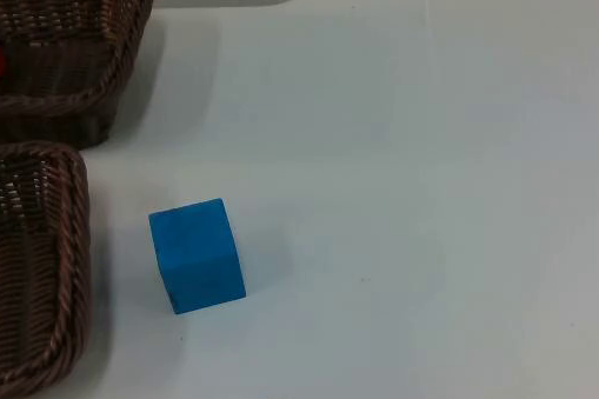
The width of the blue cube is 1.9 inches.
